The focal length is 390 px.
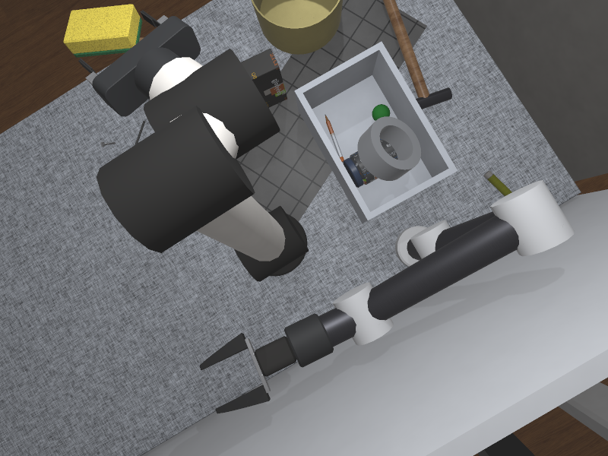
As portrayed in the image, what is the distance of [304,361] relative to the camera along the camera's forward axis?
60.3 centimetres

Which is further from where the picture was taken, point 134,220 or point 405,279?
point 405,279

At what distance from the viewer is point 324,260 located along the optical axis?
0.89 metres

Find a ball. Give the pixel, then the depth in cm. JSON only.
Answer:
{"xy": [380, 112], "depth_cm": 85.1}

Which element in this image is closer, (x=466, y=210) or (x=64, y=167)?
(x=466, y=210)

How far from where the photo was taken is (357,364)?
666mm

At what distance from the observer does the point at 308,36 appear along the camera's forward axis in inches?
32.83

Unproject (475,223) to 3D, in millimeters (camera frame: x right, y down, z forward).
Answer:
(259, -7, 588)

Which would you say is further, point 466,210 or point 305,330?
point 466,210

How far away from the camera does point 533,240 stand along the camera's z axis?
50.0 centimetres

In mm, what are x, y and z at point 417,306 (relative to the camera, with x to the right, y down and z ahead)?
(230, 159, 786)

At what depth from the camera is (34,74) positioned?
1928 millimetres

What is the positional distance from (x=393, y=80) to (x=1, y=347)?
1079 millimetres

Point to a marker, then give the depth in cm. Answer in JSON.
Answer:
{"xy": [497, 183], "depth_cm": 85.6}

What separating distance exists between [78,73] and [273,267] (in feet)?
5.80

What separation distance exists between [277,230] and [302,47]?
455 mm

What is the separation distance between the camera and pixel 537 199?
0.49m

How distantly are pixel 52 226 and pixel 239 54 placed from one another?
0.60 meters

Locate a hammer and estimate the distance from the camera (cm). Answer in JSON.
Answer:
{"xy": [413, 61], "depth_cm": 86.8}

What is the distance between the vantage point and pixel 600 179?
1.76 metres
